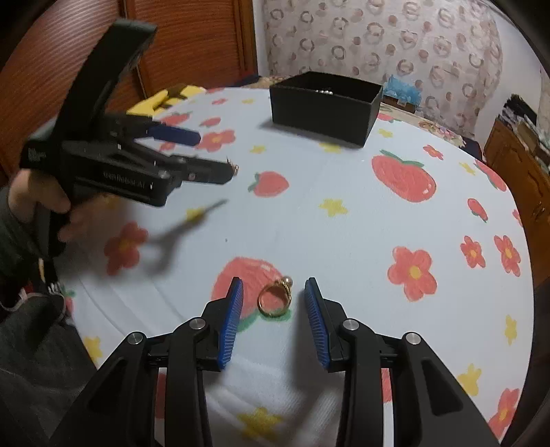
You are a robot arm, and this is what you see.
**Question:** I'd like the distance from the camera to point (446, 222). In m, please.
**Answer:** Depth: 0.152 meters.

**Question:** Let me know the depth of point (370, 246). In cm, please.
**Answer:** Its depth is about 14.5 centimeters.

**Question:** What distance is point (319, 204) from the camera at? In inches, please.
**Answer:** Depth: 6.8 inches.

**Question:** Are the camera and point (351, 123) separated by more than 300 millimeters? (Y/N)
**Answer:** N

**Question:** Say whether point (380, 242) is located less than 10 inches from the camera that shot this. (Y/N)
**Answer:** Y

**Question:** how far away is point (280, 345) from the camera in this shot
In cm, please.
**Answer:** Maybe 11.1 centimeters.

